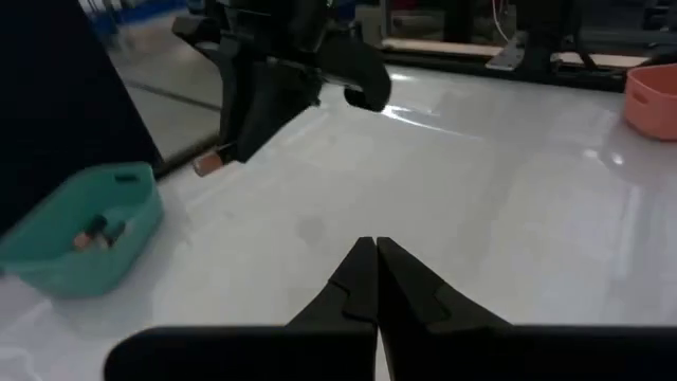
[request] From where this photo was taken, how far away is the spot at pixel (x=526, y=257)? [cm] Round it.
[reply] 31
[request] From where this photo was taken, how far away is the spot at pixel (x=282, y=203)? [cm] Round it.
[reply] 41
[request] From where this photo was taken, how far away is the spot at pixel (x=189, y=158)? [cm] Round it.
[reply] 51
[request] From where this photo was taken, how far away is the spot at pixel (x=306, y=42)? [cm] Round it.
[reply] 22
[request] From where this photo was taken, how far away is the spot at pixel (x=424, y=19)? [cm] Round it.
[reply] 334
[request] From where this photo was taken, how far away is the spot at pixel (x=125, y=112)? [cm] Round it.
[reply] 149
